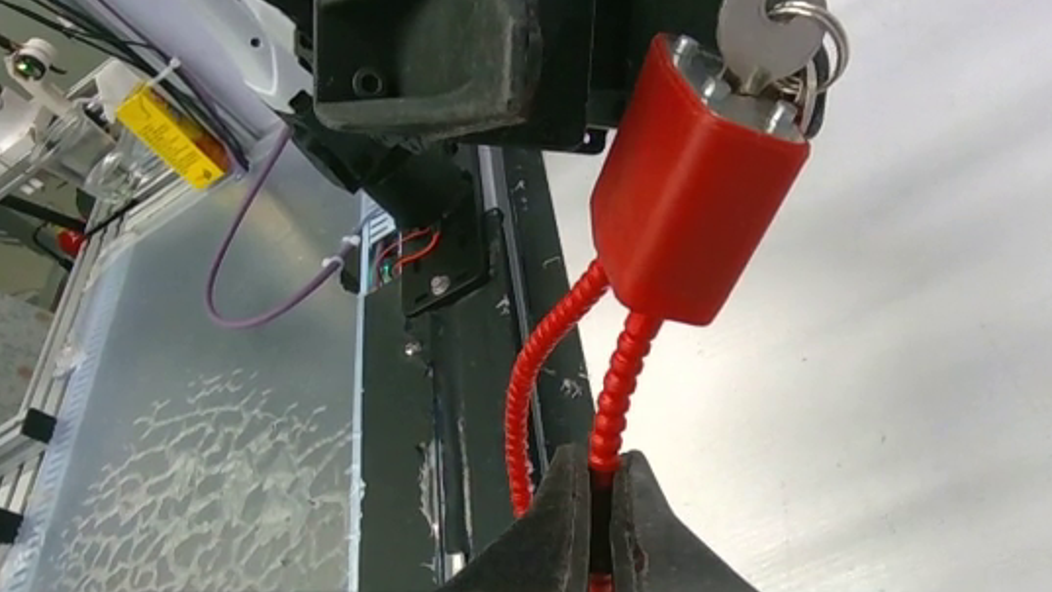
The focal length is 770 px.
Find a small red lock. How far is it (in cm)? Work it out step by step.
Pixel: (706, 159)
Edges: (620, 298), (734, 93)
Apparent size = √((734 - 620)² + (298 - 93)²) = 235 px
Actual size ≈ 3.2 cm
Depth = focal length · actual size / apparent size = 770 · 3.2 / 235 = 10.5 cm
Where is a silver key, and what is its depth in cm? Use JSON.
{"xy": [770, 38], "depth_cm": 10.1}
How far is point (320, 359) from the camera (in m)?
0.566
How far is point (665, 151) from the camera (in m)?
0.103
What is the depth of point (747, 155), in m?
0.098
